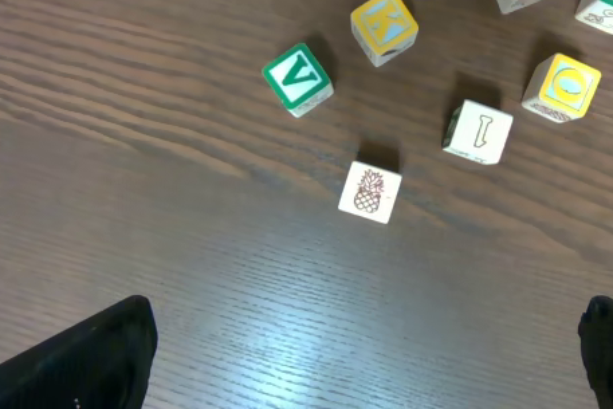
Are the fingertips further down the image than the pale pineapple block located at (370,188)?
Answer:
yep
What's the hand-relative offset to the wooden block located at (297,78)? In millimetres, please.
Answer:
39mm to the left, 7mm up, 180mm forward
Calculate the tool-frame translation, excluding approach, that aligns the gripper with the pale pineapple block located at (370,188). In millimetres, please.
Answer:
4mm to the right, 49mm down
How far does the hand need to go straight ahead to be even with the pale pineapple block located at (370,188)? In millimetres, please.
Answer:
151mm
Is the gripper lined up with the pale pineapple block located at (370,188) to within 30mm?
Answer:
nope
